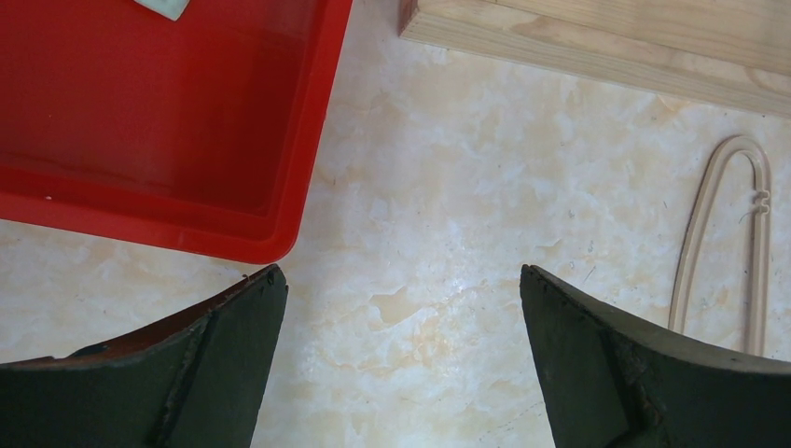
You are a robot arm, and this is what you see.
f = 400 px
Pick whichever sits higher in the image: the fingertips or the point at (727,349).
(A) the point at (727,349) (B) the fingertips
B
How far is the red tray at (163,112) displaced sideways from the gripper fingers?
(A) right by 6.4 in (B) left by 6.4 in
B
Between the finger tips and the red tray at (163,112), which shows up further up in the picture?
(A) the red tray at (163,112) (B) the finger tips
A
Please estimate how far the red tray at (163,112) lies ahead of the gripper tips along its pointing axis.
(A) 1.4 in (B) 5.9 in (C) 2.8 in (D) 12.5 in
B
